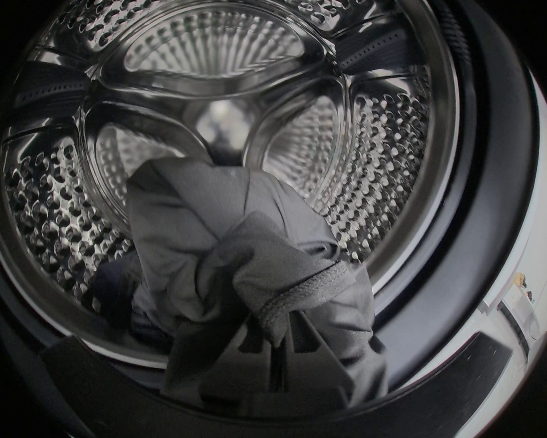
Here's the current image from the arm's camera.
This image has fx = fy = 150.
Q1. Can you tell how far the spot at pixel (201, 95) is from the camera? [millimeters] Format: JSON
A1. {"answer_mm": 140}

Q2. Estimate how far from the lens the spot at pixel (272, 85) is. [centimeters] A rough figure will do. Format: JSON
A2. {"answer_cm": 16}

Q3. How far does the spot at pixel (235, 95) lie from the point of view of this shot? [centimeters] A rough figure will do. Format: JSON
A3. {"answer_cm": 15}

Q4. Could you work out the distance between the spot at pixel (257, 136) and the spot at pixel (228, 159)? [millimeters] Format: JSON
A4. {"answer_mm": 54}

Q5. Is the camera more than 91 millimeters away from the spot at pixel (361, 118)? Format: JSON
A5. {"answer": true}

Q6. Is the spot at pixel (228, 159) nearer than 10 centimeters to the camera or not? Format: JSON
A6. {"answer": false}

